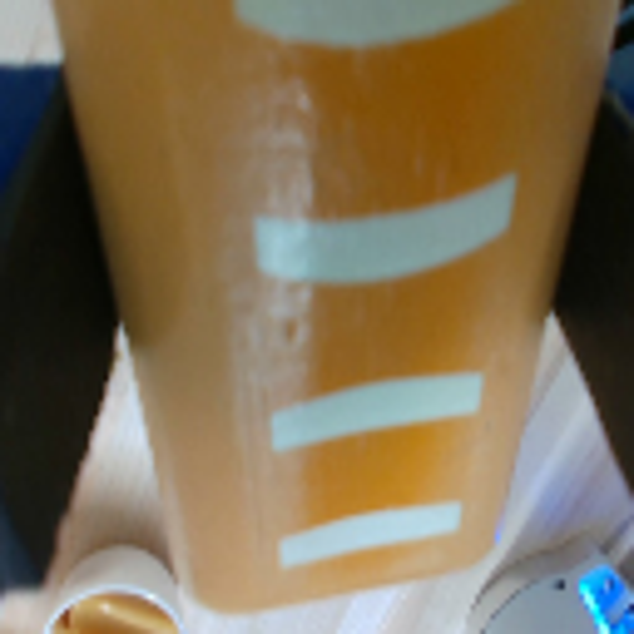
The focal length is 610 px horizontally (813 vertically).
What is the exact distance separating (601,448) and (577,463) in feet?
0.071

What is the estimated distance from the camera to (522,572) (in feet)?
1.736

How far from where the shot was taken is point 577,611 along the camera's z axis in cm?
50.7

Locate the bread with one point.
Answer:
(334, 299)

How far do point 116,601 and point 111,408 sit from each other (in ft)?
0.350

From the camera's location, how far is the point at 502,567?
0.535m

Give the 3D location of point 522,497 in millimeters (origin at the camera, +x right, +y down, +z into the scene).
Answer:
(171, 114, 515)

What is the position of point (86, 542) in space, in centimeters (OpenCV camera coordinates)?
(-17.5, 12.9, 46.7)

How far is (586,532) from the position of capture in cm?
53.8

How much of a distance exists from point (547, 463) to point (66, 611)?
1.244 feet

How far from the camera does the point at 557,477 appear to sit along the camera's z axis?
51.2 cm

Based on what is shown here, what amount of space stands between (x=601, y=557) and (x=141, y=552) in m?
0.384

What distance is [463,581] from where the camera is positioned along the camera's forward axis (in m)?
0.537

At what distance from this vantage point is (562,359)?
47.0 centimetres

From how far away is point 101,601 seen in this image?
0.444 m
